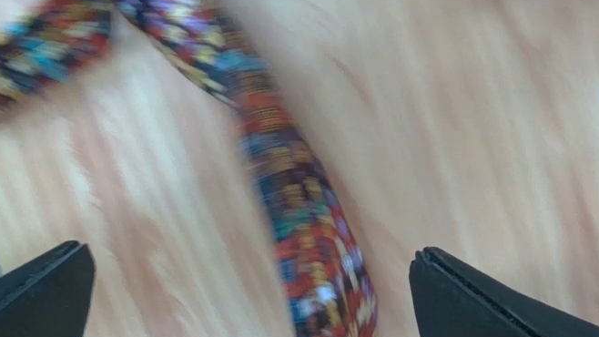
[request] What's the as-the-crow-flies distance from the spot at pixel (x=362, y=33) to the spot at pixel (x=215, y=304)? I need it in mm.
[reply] Looks like 136 millimeters.
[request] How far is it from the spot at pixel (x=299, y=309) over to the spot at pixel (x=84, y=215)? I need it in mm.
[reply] approx 109 millimeters
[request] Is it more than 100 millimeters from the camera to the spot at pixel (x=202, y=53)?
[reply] yes
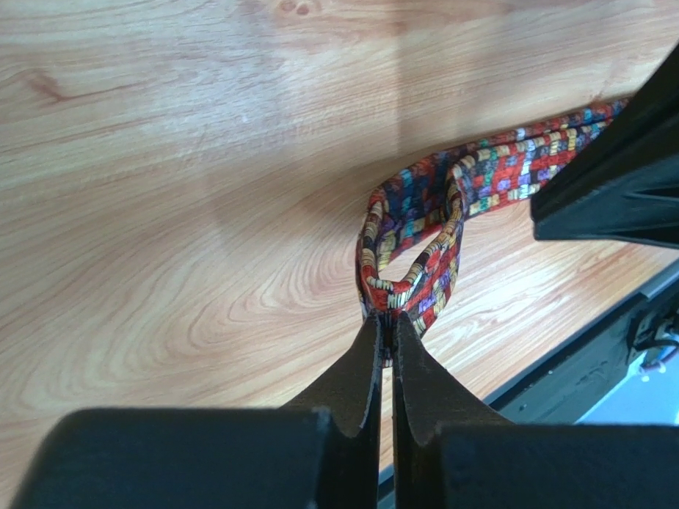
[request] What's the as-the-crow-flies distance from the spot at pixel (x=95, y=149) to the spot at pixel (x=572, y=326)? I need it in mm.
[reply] Looks like 367 millimeters.
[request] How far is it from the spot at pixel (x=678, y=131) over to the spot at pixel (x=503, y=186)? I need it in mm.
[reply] approx 101 millimeters
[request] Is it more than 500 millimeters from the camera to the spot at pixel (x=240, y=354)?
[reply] no
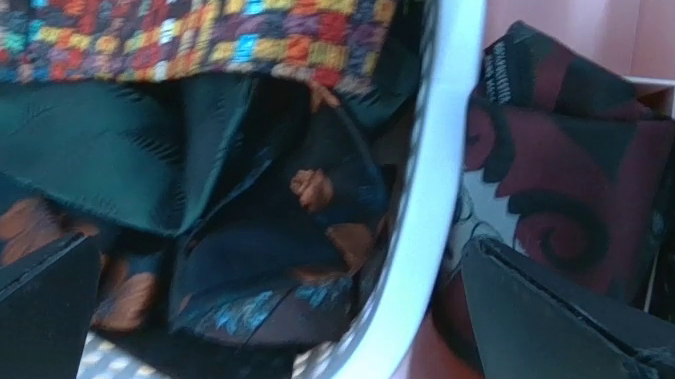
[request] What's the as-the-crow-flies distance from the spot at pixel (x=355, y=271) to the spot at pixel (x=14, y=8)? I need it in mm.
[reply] Looks like 167 millimeters.
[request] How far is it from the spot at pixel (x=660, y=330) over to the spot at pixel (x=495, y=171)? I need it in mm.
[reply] approx 85 millimeters
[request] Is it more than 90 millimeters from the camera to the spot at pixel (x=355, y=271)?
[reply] yes
